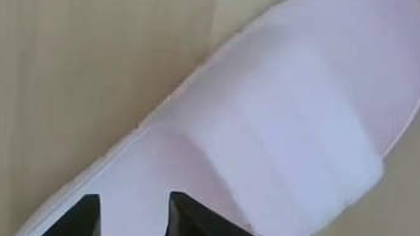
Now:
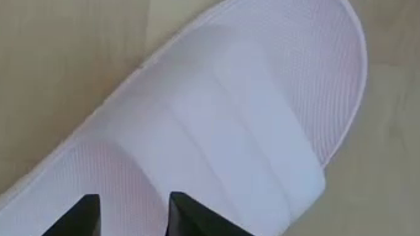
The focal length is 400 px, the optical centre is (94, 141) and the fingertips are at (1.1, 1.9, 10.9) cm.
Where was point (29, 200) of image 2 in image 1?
[103, 180]
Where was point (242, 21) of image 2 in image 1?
[303, 20]
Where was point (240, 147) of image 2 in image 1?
[300, 138]
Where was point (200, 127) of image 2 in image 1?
[262, 119]
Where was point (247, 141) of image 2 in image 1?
[308, 132]
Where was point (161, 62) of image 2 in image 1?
[223, 60]
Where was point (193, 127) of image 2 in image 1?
[255, 119]
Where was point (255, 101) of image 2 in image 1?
[315, 96]
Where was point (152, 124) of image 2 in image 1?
[217, 115]
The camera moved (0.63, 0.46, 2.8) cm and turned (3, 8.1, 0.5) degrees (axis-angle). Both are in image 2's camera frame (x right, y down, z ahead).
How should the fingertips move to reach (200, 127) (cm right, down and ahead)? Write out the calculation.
Match in image 1: (262, 119)
Lens distortion: small
Without the rotation = (262, 119) rotated by (-3, -8.1, -0.5) degrees = (199, 139)
Parallax in y = 139 - 127 = 12 px
Pixels from centre = 139 - 141 = -2 px
Depth = (focal length × move down - pixels from centre × move ahead) / parallax = (400 × 0.46 - (-2) × 2.8) / 12 = (184 - (-5.6)) / 12 = 189.6 / 12 = 15.8 cm
Right of the camera = (x - centre x) × depth / focal length = (200 - 94) × 15.8 / 400 = 4.2 cm
Down from the camera = (y - centre y) × depth / focal length = (127 - 141) × 15.8 / 400 = -0.6 cm
Offset = (right, down, depth) - fingertips = (4.2, -0.6, 15.8) - (1.1, 1.9, 10.9) = (3.1, -2.5, 4.9) cm
Is that point where the fingertips would close? no
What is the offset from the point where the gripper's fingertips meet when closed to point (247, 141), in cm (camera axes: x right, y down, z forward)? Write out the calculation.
Match in image 1: (308, 132)
Lens distortion: small, but there's too little parallax to triangulate reliably
Depth ≈ 17.2 cm
Right of the camera = (x - centre x) × depth / focal length = (247 - 94) × 17.2 / 400 = 6.6 cm
Down from the camera = (y - centre y) × depth / focal length = (141 - 141) × 17.2 / 400 = 0.0 cm
Offset = (right, down, depth) - fingertips = (6.6, 0.0, 17.2) - (1.1, 1.9, 10.9) = (5.5, -1.9, 6.3) cm
Is that point where the fingertips would close? no
